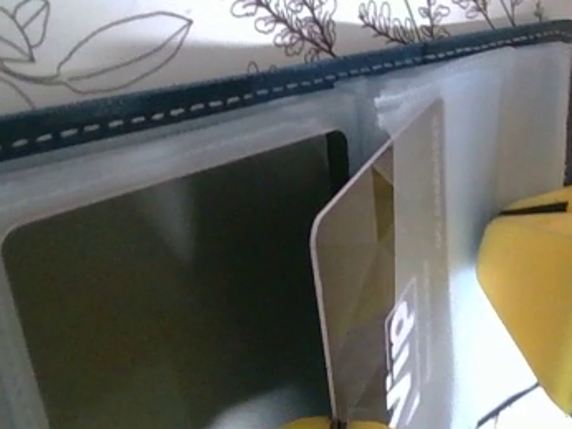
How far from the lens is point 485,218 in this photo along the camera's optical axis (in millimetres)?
146

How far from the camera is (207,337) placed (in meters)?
0.10

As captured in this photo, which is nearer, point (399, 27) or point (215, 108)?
point (215, 108)

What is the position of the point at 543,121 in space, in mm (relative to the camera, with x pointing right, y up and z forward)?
(64, 23, 157)

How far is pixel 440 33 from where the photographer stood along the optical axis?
0.425ft

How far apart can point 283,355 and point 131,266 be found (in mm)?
35

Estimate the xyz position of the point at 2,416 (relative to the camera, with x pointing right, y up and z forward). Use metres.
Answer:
(-0.036, -0.026, 0.084)

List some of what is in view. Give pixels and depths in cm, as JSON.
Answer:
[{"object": "dark grey credit card", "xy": [371, 268], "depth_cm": 10.9}]

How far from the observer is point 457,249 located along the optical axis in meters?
0.14

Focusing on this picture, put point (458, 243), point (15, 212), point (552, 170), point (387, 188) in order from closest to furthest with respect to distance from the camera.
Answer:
point (15, 212)
point (387, 188)
point (458, 243)
point (552, 170)

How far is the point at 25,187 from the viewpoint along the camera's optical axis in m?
0.08

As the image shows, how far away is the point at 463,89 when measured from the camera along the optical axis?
0.441ft

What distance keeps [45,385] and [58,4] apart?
0.05 meters

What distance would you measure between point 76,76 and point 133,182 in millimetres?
15

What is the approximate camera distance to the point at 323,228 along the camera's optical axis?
0.09 m

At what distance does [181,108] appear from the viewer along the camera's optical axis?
94 millimetres

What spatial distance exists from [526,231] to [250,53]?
0.07m

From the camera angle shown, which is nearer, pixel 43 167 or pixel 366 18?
pixel 43 167
